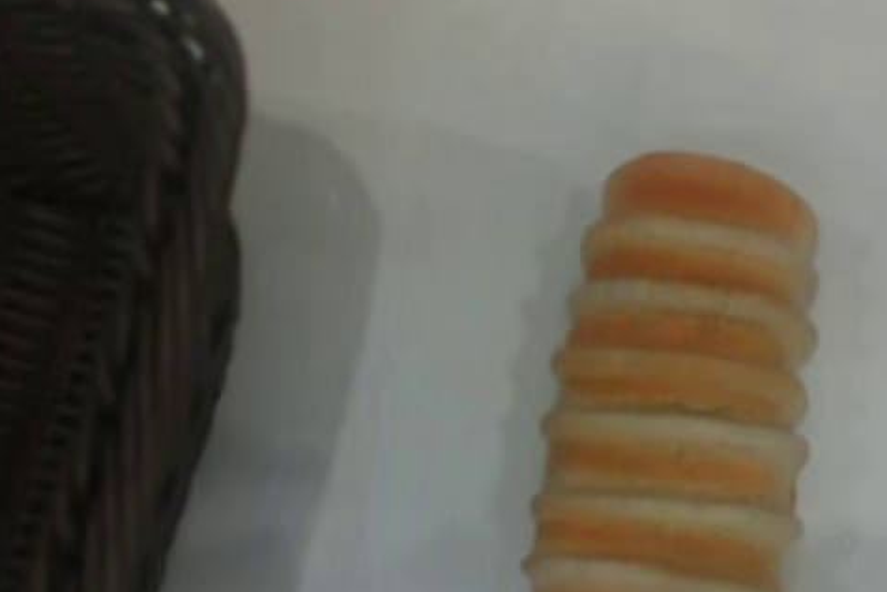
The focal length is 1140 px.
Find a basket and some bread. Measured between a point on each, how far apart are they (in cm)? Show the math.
Basket: at (113, 72), depth ≈ 24.3 cm
Bread: at (665, 508), depth ≈ 25.5 cm
Gap across the image ≈ 15.0 cm
Depth gap = 25.5 − 24.3 = 1.2 cm
Distance = √(gap across the image² + depth gap²) = √(15.0² + 1.2²) = 15.0 cm
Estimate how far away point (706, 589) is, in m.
0.252
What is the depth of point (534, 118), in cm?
31.9
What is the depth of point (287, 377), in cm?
30.9
